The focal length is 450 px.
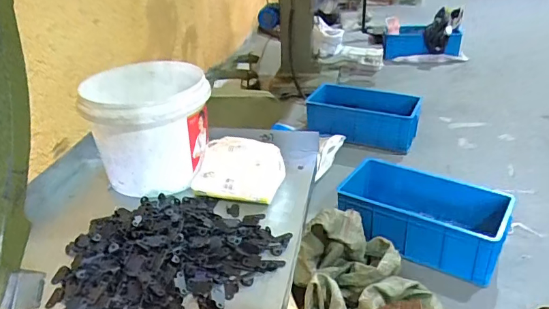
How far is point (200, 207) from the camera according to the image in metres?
0.629

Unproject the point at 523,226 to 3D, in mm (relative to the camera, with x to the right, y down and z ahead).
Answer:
(1064, 310, 1924)

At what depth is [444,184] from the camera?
1.835 metres

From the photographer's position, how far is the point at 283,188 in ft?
2.219

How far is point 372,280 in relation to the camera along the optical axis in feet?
4.668

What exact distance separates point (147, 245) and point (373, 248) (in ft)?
3.761

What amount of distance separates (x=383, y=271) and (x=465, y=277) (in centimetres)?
39.2

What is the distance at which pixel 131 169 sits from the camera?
0.652 metres

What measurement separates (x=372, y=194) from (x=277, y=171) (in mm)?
1192

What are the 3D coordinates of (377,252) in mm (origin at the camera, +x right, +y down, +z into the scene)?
(356, 339, 1561)

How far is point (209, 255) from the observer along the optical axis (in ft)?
1.773

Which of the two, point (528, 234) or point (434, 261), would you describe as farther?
point (528, 234)

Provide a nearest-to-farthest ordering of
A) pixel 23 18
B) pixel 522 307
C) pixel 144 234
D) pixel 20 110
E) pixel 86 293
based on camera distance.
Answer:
1. pixel 20 110
2. pixel 86 293
3. pixel 144 234
4. pixel 522 307
5. pixel 23 18

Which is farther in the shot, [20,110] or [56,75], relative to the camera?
[56,75]

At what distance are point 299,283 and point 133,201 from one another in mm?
901

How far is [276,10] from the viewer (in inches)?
107.02

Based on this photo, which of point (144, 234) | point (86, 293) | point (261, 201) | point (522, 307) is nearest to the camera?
point (86, 293)

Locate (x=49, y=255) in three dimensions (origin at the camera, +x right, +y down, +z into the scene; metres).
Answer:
(-0.287, 0.129, 0.573)

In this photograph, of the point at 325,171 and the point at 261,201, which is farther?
the point at 325,171

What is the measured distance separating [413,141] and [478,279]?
1.177 meters

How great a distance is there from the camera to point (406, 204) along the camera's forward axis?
185.5cm

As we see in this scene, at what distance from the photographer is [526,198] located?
6.815ft

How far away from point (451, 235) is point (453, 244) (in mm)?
35
